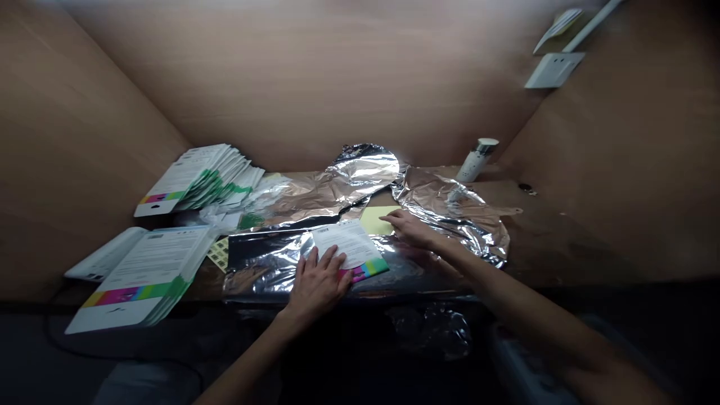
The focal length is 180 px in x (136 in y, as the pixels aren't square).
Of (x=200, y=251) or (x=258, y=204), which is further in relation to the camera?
(x=258, y=204)

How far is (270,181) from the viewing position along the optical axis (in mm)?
637

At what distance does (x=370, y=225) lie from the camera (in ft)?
1.630

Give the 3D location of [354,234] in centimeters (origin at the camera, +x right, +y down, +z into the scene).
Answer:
(-2.4, 11.7, 46.3)

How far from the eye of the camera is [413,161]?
0.741m

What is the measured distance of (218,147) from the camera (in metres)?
0.564

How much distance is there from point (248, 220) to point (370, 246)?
1.225 feet

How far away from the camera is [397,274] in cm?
38.4

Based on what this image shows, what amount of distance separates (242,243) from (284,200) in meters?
0.221

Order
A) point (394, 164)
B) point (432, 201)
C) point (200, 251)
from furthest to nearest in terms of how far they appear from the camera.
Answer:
1. point (394, 164)
2. point (432, 201)
3. point (200, 251)

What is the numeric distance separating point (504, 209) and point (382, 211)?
1.221 ft

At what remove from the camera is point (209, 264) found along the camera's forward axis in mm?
418

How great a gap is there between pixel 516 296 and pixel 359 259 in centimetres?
27.8

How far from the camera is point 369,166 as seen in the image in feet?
2.238

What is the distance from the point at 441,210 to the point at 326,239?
0.356 m

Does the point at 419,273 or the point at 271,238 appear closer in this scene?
the point at 419,273

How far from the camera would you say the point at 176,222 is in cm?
50.9

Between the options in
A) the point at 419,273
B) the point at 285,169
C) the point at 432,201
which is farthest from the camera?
the point at 285,169

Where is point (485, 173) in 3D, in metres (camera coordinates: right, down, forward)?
(0.472, -0.140, 0.683)

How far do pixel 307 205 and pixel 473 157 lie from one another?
57.3 cm

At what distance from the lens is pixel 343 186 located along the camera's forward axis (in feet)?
2.042

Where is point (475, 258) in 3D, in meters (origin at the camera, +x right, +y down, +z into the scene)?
(0.198, 0.137, 0.315)

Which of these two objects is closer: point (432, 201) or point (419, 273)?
point (419, 273)
